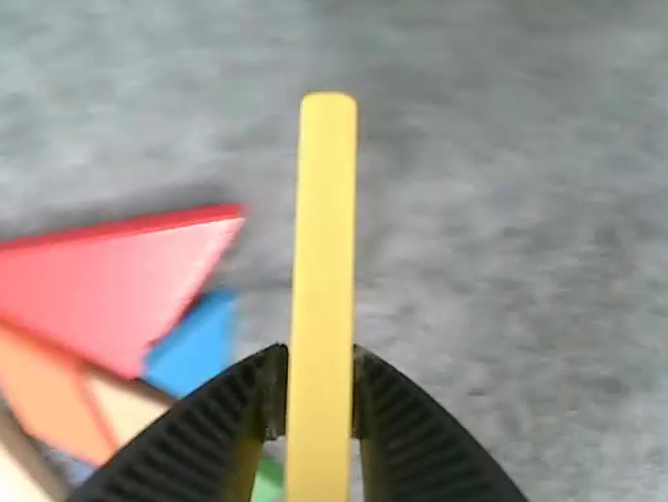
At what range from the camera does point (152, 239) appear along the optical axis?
0.530 feet

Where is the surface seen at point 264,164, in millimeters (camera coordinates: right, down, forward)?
(-19, -23, 161)

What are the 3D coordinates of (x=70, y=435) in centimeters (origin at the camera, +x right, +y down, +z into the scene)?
(-8.5, 5.9, 19.1)

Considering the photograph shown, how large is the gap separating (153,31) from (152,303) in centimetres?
7.3

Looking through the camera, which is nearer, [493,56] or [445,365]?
[493,56]

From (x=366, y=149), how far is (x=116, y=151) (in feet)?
0.219

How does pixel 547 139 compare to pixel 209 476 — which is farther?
pixel 547 139

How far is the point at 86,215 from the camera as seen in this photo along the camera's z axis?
6.66 inches

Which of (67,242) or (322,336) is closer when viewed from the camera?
(322,336)

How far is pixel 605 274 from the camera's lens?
174 mm

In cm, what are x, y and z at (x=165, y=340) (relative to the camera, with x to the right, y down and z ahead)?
(-5.0, 2.6, 17.6)

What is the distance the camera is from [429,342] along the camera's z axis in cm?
18.6

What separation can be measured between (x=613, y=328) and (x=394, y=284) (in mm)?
70

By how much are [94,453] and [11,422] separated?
35mm

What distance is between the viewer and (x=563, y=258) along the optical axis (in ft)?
0.565

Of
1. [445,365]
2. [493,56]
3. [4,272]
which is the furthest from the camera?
[445,365]

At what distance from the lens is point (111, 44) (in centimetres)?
14.9

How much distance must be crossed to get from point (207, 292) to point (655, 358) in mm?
141

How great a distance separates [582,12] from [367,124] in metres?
0.057

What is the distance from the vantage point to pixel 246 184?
0.536 feet

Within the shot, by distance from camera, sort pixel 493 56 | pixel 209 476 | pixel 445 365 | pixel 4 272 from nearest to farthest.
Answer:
pixel 209 476 < pixel 493 56 < pixel 4 272 < pixel 445 365

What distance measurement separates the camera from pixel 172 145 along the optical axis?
160 millimetres

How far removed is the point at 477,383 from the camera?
193mm
